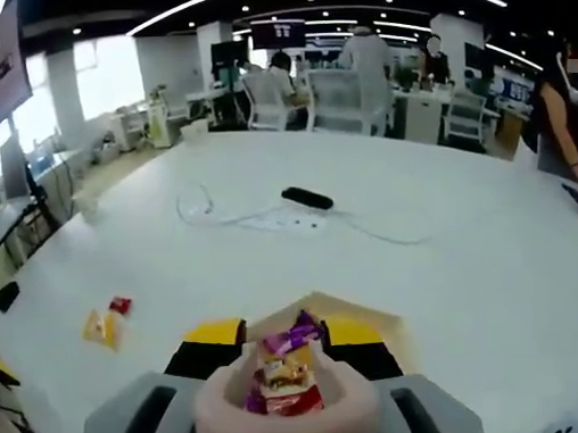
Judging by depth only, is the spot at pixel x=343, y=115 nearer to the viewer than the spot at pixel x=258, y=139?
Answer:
No.
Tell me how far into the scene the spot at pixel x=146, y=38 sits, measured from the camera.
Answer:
The depth is 3.70 m.
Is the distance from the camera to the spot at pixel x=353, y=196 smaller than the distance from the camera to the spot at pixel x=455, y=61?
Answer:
Yes.
